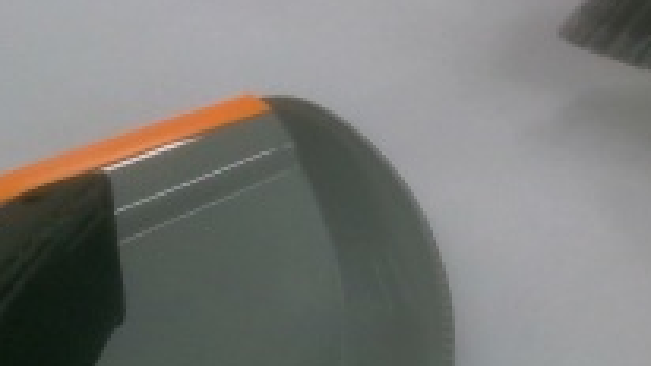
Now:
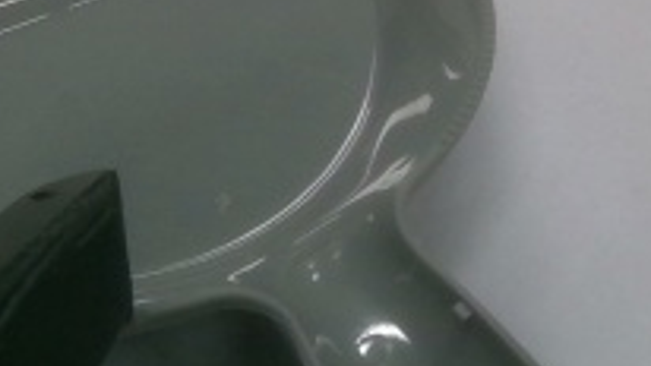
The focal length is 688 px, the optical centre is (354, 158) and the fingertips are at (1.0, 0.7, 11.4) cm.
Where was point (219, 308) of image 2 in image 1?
out of view
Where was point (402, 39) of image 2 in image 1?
[367, 310]
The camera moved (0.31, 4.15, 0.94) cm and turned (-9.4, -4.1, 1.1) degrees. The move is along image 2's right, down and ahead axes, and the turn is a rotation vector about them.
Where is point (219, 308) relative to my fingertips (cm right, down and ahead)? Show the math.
In image 1: out of view, so can't triangulate
Estimated depth ≈ 13.5 cm
Right of the camera = (x - centre x) × depth / focal length = (219 - 354) × 13.5 / 688 = -2.6 cm
Down from the camera = (y - centre y) × depth / focal length = (308 - 158) × 13.5 / 688 = 2.9 cm
Offset = (right, down, depth) - fingertips = (-2.6, 2.9, 13.5) - (1.0, 0.7, 11.4) = (-3.6, 2.2, 2.1) cm
Between the fingers? no
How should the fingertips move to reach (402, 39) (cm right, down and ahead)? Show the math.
In image 1: (367, 310)
Lens distortion: small
Corrected for the turn = (367, 310) rotated by (9.4, 4.1, -1.1) degrees = (417, 194)
Parallax in y = 194 - 39 = 155 px
Pixels from centre = 194 - 158 = 36 px
Depth = (focal length × move down - pixels from centre × move ahead) / parallax = (688 × 4.15 - 36 × 0.94) / 155 = (2855.2 - 33.84) / 155 = 2821.36 / 155 = 18.2 cm
Right of the camera = (x - centre x) × depth / focal length = (402 - 354) × 18.2 / 688 = 1.3 cm
Down from the camera = (y - centre y) × depth / focal length = (39 - 158) × 18.2 / 688 = -3.1 cm
Offset = (right, down, depth) - fingertips = (1.3, -3.1, 18.2) - (1.0, 0.7, 11.4) = (0.3, -3.8, 6.8) cm
Between the fingers? no
